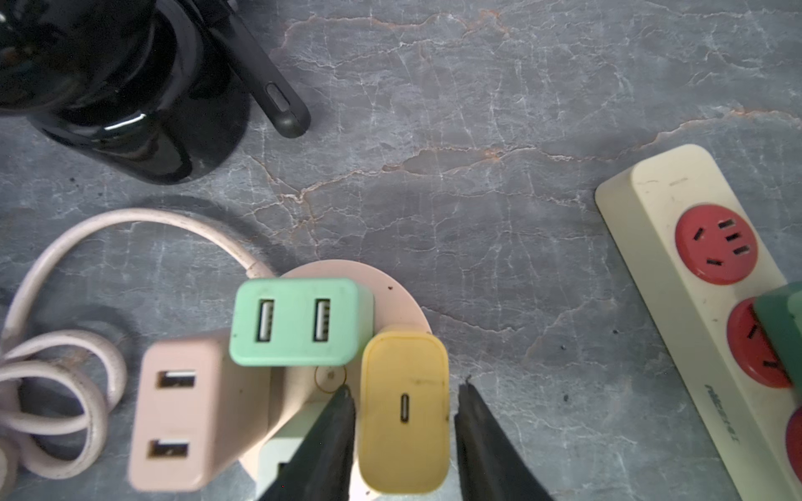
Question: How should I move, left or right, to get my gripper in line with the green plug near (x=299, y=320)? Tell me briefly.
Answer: Should be left.

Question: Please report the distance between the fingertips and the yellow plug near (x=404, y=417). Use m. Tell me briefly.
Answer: About 0.014 m from the yellow plug near (x=404, y=417).

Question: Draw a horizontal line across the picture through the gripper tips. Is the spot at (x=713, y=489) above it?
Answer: No.

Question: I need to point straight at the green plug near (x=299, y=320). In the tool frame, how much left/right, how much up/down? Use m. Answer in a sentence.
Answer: It's 0.033 m left and 0.028 m up in the gripper's frame.

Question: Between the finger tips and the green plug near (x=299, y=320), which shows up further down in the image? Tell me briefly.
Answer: In the image, the finger tips appear further down.

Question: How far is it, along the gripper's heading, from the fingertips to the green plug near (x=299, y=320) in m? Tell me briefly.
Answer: About 0.006 m.

